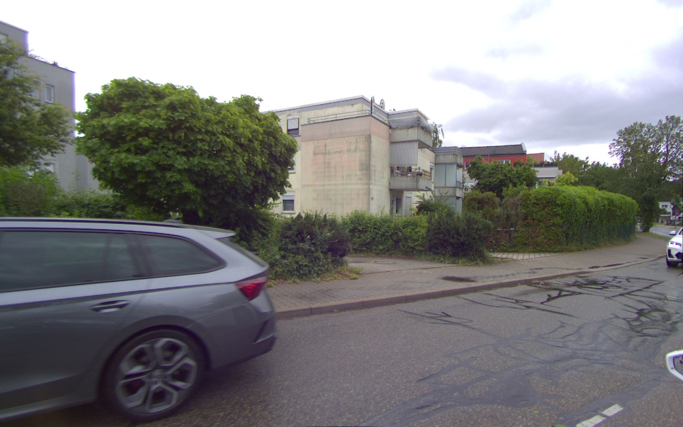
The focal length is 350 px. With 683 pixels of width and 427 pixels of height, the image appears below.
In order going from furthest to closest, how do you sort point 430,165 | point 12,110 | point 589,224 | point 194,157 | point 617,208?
point 430,165
point 617,208
point 589,224
point 12,110
point 194,157

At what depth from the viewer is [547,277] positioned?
31.7 feet

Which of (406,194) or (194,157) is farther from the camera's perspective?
(406,194)

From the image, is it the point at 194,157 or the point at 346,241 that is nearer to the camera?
the point at 194,157

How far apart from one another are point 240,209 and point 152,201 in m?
1.82

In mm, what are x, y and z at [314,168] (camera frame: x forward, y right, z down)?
(20939, -1745, -2745)

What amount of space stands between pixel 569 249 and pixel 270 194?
47.1 ft

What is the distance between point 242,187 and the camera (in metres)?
7.62

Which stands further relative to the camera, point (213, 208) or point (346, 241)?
point (346, 241)

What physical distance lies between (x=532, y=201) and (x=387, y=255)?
7736mm

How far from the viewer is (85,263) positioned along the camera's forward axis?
109 inches

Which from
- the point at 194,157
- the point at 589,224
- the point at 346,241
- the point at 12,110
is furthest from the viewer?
the point at 589,224

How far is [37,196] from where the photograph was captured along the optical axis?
20.8ft

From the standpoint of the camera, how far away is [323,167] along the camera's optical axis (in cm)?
2061

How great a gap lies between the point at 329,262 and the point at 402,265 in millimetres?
2654

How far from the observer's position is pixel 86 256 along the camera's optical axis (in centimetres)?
278

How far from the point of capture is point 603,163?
135 ft

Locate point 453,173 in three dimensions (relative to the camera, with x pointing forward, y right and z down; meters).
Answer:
(30.23, 9.46, -3.53)

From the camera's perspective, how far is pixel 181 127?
6.63 meters

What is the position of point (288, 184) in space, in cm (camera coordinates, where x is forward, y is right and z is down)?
(927, -147, -80)

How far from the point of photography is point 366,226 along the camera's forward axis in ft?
47.2

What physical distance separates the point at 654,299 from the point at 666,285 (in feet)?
6.91

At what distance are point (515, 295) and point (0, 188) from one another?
17753 millimetres
